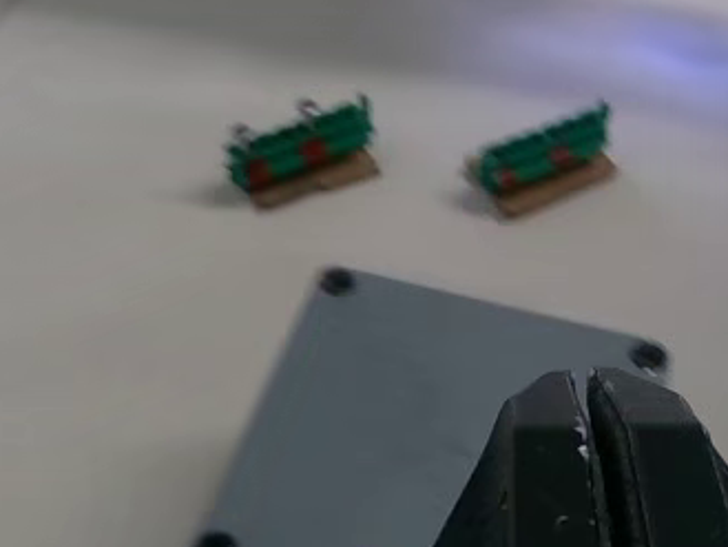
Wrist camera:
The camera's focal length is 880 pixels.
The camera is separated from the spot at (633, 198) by 29.4 cm.
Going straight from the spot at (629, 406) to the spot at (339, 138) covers 23.5 cm.
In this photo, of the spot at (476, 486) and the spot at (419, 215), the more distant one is the spot at (419, 215).
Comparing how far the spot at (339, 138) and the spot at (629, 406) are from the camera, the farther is the spot at (339, 138).
